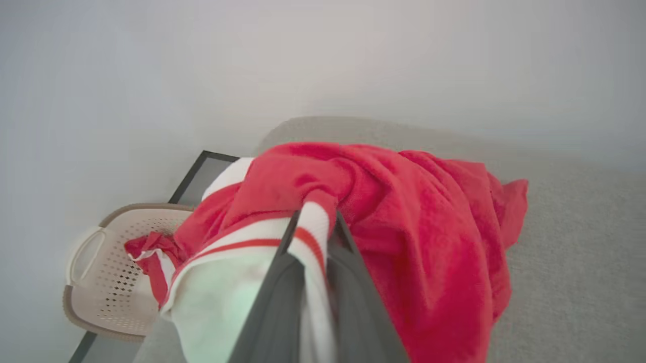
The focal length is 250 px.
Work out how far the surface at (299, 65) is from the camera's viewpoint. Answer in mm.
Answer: 390
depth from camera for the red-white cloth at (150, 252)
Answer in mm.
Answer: 541
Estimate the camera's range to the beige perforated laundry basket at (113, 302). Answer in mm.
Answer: 497
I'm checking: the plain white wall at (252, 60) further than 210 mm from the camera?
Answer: yes
